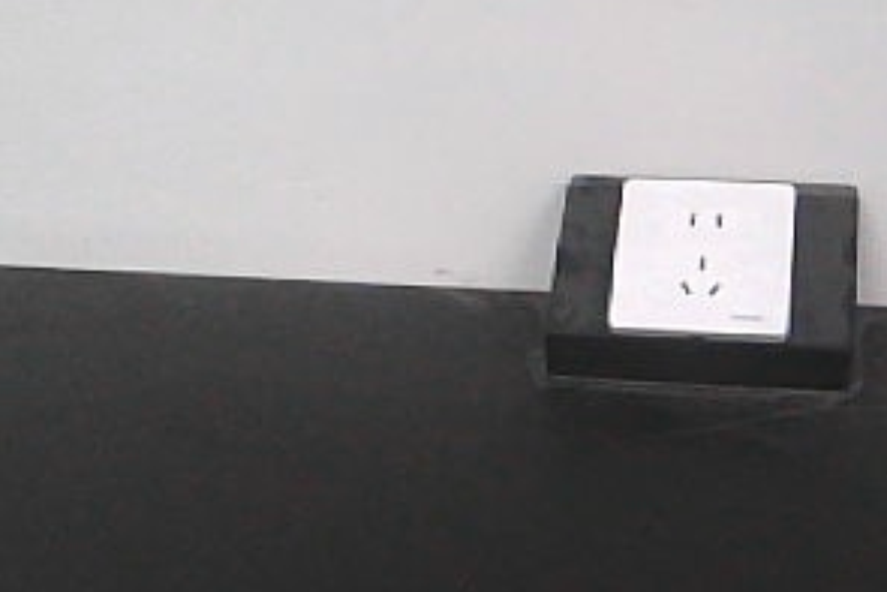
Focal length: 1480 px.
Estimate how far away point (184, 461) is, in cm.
65.8
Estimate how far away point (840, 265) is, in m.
0.702
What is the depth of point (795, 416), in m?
0.678
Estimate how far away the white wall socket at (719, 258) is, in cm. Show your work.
Actual size ≈ 8.5 cm
Edges: (615, 252), (792, 263)
Size in the image = √((792 - 615)² + (263 - 252)²) = 177 px
Distance = focal length × actual size / size in the image = 1480 × 8.5 / 177 = 71.1 cm
